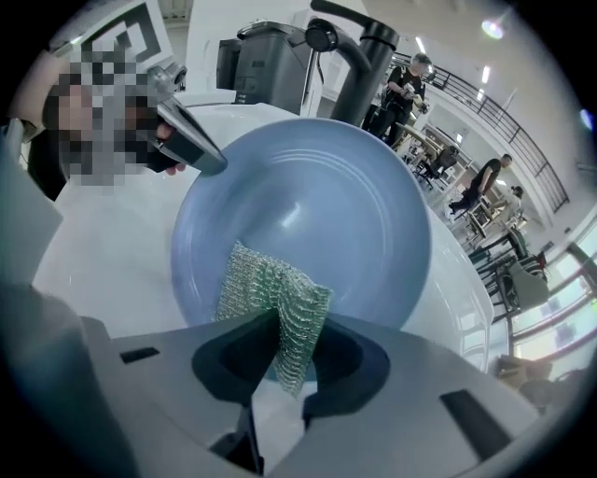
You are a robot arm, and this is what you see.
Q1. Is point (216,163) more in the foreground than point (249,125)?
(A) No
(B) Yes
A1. (B) Yes

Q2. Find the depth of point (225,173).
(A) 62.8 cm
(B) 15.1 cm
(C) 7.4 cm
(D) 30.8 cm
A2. (B) 15.1 cm

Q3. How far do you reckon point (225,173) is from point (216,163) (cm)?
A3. 1.7 cm

